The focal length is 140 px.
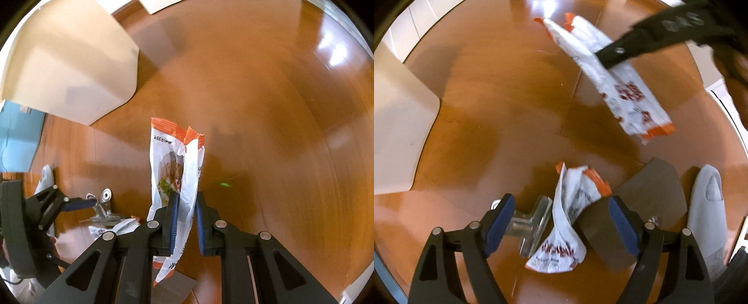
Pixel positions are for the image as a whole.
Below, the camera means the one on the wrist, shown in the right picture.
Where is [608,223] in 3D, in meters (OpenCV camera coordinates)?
(0.048, 0.065, 0.128)

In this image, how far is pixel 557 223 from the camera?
0.11 meters

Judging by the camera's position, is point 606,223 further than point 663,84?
No

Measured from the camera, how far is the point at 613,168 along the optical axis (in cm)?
15.0

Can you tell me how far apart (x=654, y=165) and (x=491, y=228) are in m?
0.16

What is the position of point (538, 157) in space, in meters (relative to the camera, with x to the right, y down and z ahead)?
(-0.023, 0.000, 0.150)

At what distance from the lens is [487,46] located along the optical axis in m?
0.17

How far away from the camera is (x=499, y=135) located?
152 millimetres

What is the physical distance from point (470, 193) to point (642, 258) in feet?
0.57

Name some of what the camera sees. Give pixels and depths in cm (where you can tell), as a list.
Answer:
- grey slipper [708,205]
- dark brown card [638,211]
- metal binder clip [533,222]: 13.3 cm

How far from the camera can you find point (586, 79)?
16.3 cm

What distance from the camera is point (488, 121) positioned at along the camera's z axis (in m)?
0.15

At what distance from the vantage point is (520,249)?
0.431 feet

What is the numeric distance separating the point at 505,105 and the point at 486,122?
0.103ft

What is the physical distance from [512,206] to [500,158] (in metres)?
0.07

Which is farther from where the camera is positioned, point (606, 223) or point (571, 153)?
point (571, 153)

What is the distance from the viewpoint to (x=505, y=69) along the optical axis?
16.4 centimetres
